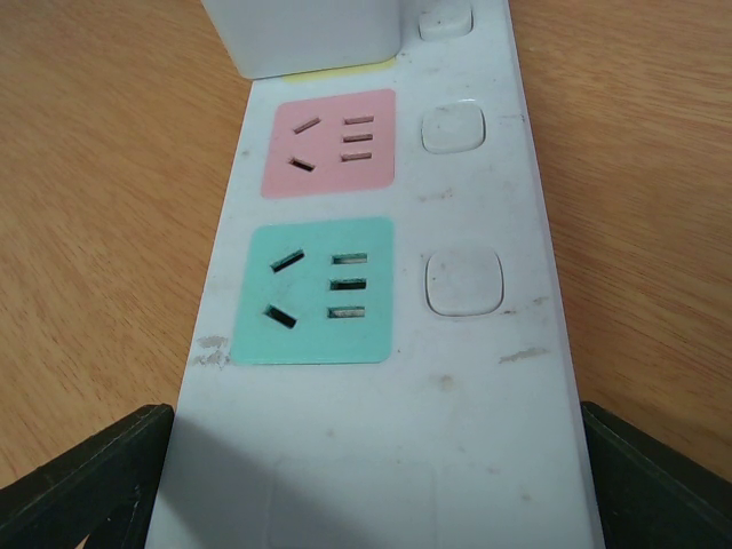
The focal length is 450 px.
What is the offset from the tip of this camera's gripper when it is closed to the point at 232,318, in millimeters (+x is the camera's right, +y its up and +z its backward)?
(-28, 24, 0)

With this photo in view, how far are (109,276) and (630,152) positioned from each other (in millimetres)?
169

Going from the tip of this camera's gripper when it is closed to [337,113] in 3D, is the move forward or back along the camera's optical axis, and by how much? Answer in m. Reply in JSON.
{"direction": "forward", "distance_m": 0.024}

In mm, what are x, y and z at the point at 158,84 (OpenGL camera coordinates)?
(-90, 83, -197)

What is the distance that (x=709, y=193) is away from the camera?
12.0 cm

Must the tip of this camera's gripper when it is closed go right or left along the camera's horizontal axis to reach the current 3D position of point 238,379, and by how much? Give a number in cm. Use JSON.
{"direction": "left", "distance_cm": 2.5}

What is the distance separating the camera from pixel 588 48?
0.154 meters

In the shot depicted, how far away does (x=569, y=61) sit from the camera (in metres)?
0.153

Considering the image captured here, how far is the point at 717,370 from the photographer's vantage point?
0.099 meters

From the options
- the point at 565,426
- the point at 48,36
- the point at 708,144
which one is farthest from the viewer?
the point at 48,36

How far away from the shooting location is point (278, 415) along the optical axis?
0.083 meters

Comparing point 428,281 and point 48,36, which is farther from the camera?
point 48,36

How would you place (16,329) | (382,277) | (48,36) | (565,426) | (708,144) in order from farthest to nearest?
(48,36) > (16,329) > (708,144) > (382,277) > (565,426)

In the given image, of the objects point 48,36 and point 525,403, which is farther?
point 48,36

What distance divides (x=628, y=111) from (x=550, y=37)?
4.4 centimetres

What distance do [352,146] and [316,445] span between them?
7.0 cm

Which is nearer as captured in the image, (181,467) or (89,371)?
(181,467)

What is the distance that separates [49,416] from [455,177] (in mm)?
132

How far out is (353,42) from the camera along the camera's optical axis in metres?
0.120

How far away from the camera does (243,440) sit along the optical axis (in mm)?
82

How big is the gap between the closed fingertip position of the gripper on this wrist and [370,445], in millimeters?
19

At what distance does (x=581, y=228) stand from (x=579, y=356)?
0.037 meters

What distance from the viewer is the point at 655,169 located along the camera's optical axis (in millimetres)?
126

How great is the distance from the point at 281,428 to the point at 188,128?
5.50 inches

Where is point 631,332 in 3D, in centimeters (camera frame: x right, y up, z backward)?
(6.5, -1.5, -10.7)

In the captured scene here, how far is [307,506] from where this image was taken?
0.075m

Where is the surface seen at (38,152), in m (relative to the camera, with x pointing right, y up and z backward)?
(-0.140, 0.051, -0.192)
